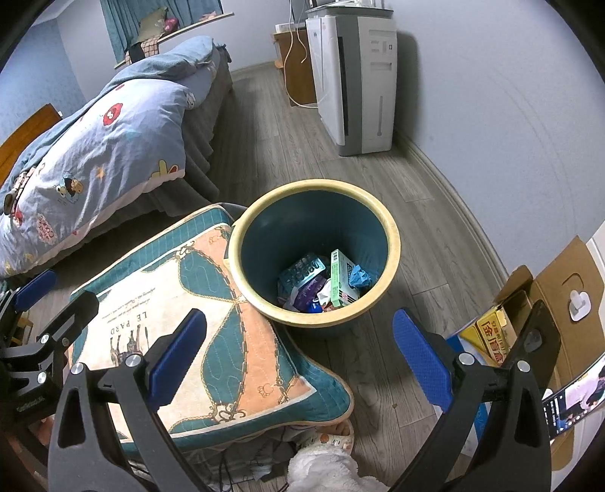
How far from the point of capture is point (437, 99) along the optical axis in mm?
513

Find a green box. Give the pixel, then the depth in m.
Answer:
[340,278], 0.442 m

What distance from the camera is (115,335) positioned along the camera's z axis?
32.2 centimetres

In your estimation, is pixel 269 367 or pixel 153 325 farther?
pixel 153 325

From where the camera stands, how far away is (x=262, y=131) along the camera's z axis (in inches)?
43.29

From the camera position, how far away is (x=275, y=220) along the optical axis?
430 mm

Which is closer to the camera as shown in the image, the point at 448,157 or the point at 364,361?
the point at 364,361

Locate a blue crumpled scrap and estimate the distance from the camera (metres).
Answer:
(359, 276), 0.429 metres

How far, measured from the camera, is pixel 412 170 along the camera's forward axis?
0.786 m

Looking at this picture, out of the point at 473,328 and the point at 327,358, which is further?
the point at 327,358

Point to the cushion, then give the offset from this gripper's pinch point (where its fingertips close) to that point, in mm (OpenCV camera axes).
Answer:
(212, 326), offset (-131, 80, 186)

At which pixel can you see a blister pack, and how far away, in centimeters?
(303,271), 50.3 centimeters

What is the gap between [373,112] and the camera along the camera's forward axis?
71.8 cm

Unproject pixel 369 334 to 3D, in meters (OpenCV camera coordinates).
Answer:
(0.163, 0.200, 0.495)

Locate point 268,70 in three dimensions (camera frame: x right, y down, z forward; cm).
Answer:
(-35.1, -201.8, 206.9)

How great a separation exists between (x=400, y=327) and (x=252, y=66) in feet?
10.423

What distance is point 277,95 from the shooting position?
55.97 inches

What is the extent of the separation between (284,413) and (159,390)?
9.95 inches

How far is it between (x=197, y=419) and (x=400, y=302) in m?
0.499

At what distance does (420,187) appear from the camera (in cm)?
73.1

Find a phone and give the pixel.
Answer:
(579, 397)

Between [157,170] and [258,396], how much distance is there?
0.496 meters
